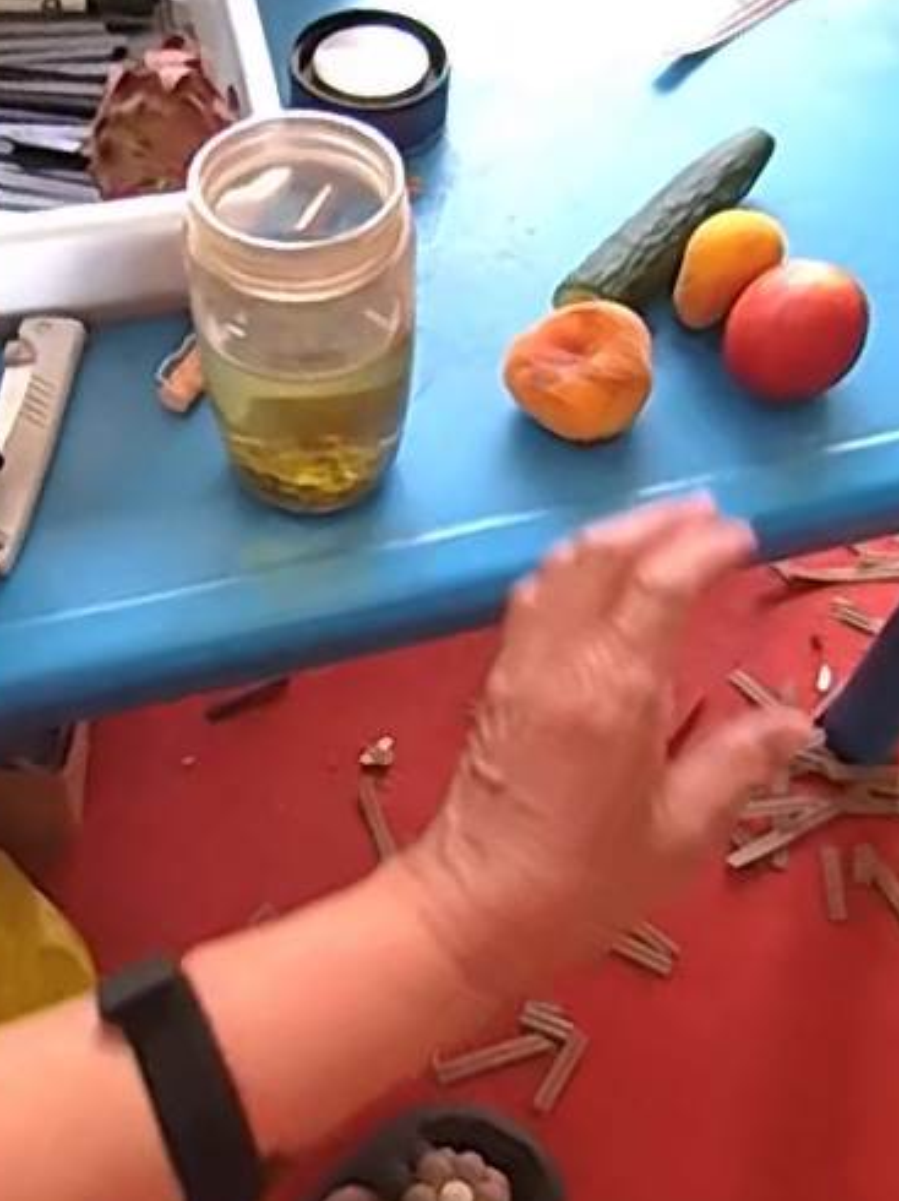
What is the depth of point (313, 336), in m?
0.440
